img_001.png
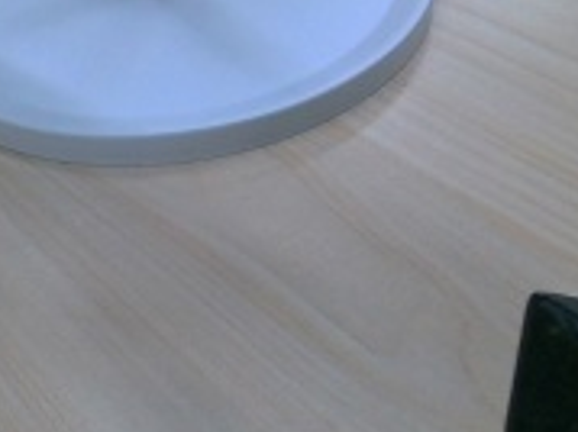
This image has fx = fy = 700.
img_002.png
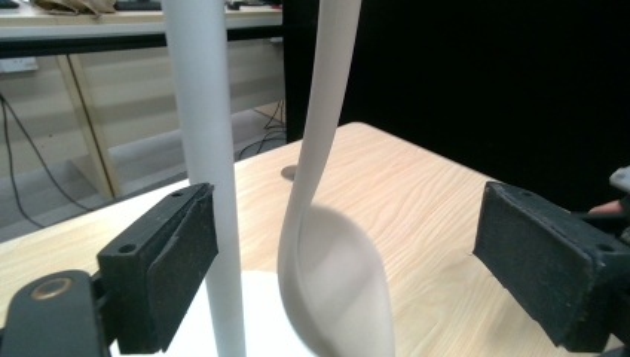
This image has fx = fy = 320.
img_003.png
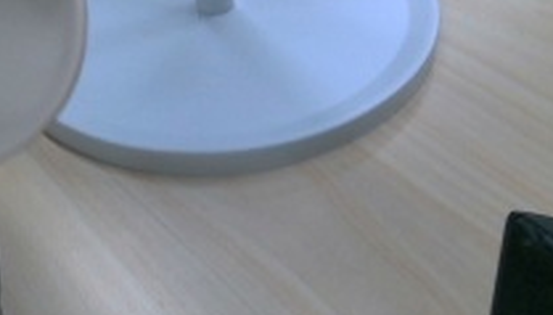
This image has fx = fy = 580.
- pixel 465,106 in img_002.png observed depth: 1065 mm
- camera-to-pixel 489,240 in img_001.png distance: 205 mm
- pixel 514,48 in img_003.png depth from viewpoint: 278 mm
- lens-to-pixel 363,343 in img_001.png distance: 179 mm
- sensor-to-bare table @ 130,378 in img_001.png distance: 169 mm
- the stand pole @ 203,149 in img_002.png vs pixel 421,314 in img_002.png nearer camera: the stand pole @ 203,149 in img_002.png
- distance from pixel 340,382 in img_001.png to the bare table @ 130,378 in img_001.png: 51 mm
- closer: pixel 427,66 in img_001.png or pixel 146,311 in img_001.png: pixel 146,311 in img_001.png
